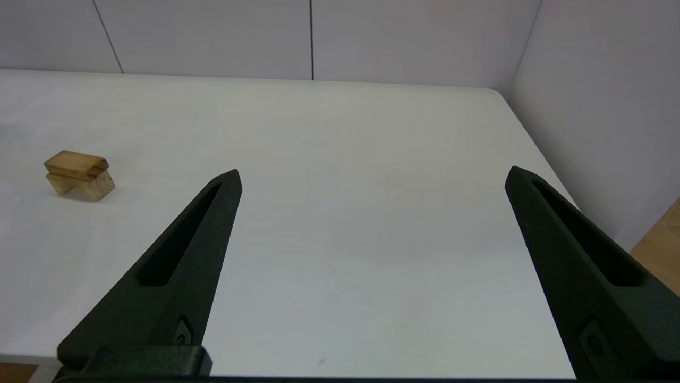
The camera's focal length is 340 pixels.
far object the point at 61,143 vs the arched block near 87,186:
point at 61,143
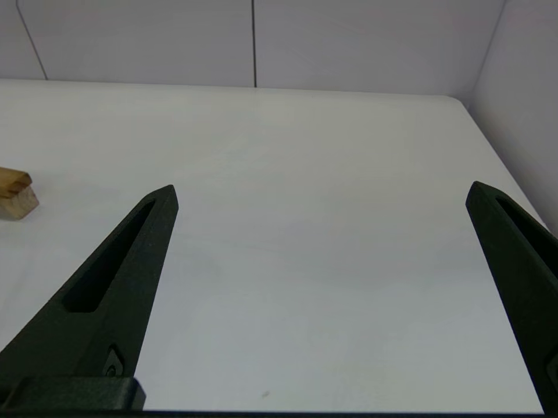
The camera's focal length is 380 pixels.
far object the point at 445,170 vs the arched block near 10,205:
point at 445,170
